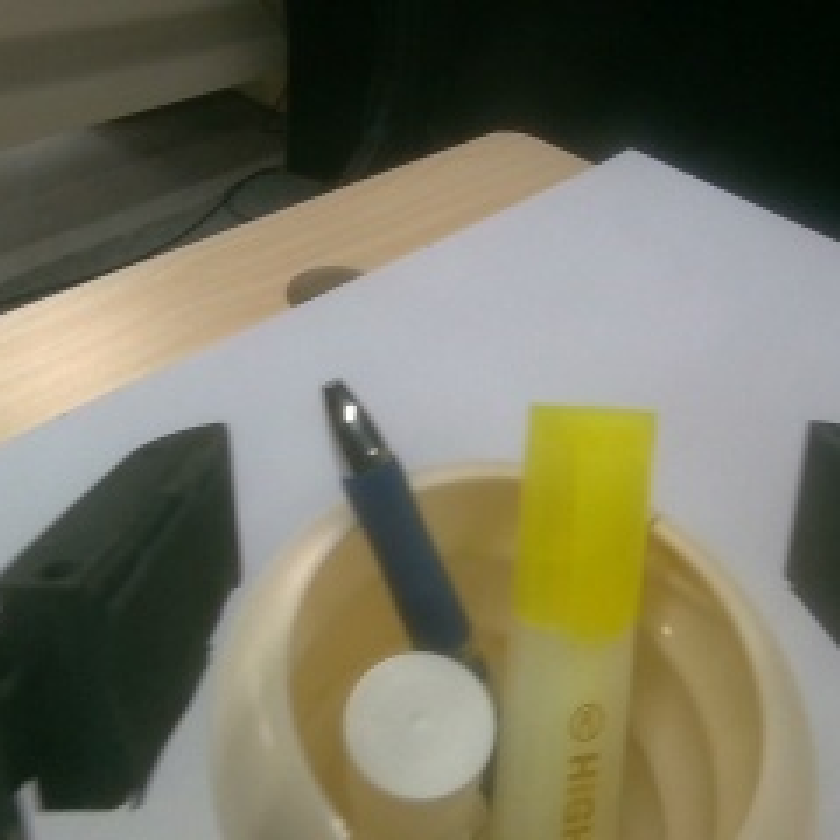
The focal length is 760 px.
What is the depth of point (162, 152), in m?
1.830
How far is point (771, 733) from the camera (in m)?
0.120
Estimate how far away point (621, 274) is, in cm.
39.8
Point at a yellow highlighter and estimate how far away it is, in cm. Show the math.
Location: (586, 463)
Endpoints: (515, 619), (630, 631)
Apparent size = √((630 - 515)² + (631 - 619)²) = 116 px
Real size ≈ 2.1 cm
Depth = focal length · real size / apparent size = 760 · 2.1 / 116 = 13.8 cm
